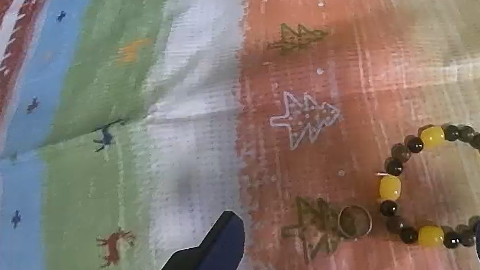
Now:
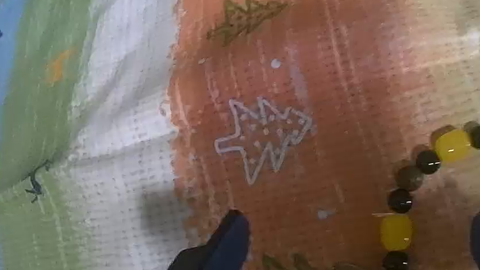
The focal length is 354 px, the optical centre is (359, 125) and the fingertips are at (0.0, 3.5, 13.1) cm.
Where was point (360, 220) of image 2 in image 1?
[366, 179]
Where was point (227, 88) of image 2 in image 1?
[284, 83]
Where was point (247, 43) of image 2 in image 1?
[300, 55]
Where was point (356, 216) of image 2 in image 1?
[364, 176]
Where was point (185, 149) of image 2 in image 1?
[247, 120]
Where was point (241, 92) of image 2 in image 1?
[293, 87]
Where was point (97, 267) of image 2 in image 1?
[155, 202]
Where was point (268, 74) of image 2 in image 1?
[313, 78]
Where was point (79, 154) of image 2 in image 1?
[156, 115]
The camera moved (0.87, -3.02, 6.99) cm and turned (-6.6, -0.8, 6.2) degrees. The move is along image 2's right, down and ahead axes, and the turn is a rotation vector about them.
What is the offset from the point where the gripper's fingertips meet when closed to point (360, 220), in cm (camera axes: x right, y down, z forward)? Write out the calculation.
Same point in image 1: (366, 179)
Lens distortion: small
With the camera's turn undone = (366, 179) rotated by (6.6, 0.8, -6.2) degrees = (374, 137)
Shift in y = 137 − 220 = -83 px
Pixels from centre = 137 − 125 = 12 px
Depth = (focal length × move down − pixels from centre × move ahead) ÷ shift = (354 × (-3.02) − 12 × 6.99) ÷ (-83) = (-1069.08 − 83.88) ÷ (-83) = -1152.96 ÷ (-83) = 13.9 cm
Right of the camera = (x − centre x) × depth ÷ focal length = (360 − 359) × 13.9 ÷ 354 = 0.0 cm
Down from the camera = (y − centre y) × depth ÷ focal length = (220 − 125) × 13.9 ÷ 354 = 3.7 cm
Offset = (right, down, depth) − fingertips = (0.0, 3.7, 13.9) − (0.0, 3.5, 13.1) = (0.0, 0.2, 0.8) cm
If I closed now, would that point be between the fingertips? maybe
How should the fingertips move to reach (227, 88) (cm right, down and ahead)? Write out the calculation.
Same point in image 1: (284, 83)
Lens distortion: too large to triangulate
Depth by eye ≈ 14.5 cm
Right of the camera ≈ -5.7 cm
Down from the camera ≈ -1.6 cm
Offset = (right, down, depth) − fingertips = (-5.7, -1.6, 14.5) − (0.0, 3.5, 13.1) = (-5.7, -5.1, 1.4) cm
If I closed now, would that point be between the fingertips? no
